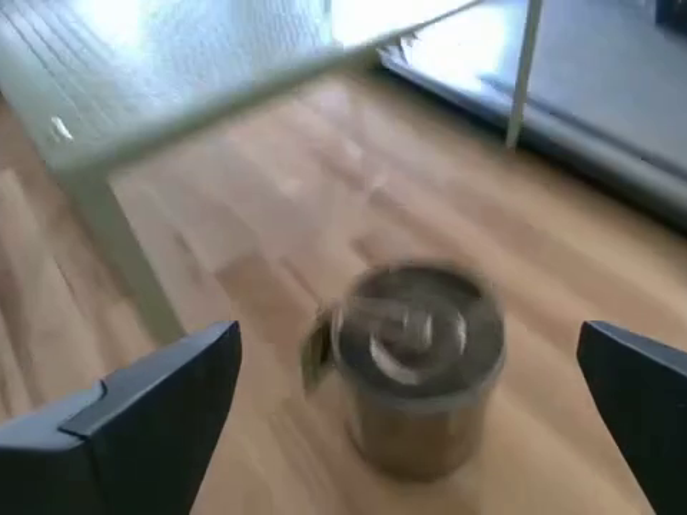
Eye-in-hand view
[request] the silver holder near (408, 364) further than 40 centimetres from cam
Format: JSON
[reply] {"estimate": false}
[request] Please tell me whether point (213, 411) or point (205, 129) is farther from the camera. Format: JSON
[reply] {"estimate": "point (205, 129)"}
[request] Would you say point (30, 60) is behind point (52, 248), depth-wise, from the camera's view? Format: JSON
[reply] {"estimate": false}
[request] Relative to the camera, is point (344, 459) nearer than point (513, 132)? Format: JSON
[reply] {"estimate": true}
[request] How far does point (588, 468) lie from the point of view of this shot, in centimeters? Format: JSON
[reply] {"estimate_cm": 23.3}
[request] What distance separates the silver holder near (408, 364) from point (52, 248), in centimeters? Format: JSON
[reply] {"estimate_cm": 32.7}
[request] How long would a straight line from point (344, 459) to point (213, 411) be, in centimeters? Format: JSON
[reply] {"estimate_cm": 17.9}
